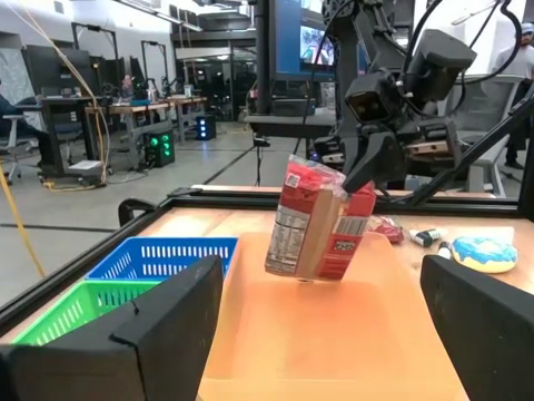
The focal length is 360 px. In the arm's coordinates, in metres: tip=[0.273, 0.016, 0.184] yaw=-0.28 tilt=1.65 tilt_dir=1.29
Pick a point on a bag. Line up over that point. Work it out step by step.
Bag: at (317, 221)
Where the gripper would land: below the picture
Gap right in the picture ≈ 0.020 m
Gap up in the picture ≈ 0.252 m
Picture right, in the arm's axes = (cos(yaw), sin(yaw)) = (cos(-0.28), sin(-0.28)) = (0.961, -0.276)
Picture up, in the arm's axes = (-sin(yaw), cos(yaw)) = (0.276, 0.961)
Move = gap right · picture right + gap up · picture up = 0.020 · (0.961, -0.276) + 0.252 · (0.276, 0.961) = (0.089, 0.237) m
Target = tip + move = (0.273, 0.016) + (0.089, 0.237) = (0.362, 0.253) m
Distance to move = √(0.089² + 0.237²) = 0.253 m
Lined up already (within 0.02 m)? 0.253 ≥ 0.02, so no
